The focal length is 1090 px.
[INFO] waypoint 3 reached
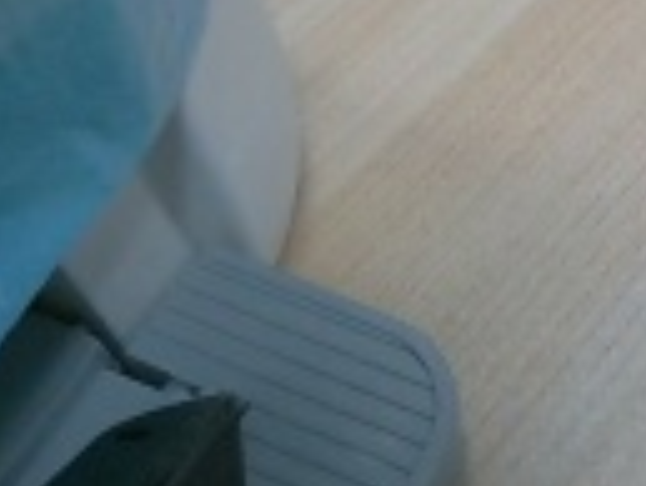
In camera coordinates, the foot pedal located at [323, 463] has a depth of 11.7 cm.
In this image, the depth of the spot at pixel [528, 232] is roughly 14.3 cm.
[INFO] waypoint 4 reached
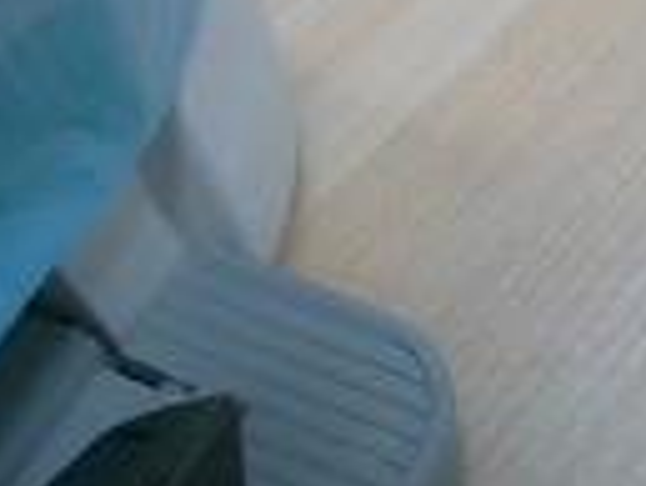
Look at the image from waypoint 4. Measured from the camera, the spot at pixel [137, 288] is 12.6 cm away.
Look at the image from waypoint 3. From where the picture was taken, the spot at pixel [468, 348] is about 13.4 cm away.
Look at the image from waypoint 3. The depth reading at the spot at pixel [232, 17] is 13.7 cm.
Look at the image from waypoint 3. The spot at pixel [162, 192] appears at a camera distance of 12.3 cm.
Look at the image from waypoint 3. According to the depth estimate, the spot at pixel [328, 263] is 15.0 cm from the camera.
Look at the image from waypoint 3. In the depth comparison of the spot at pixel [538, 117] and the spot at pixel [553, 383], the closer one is the spot at pixel [553, 383].
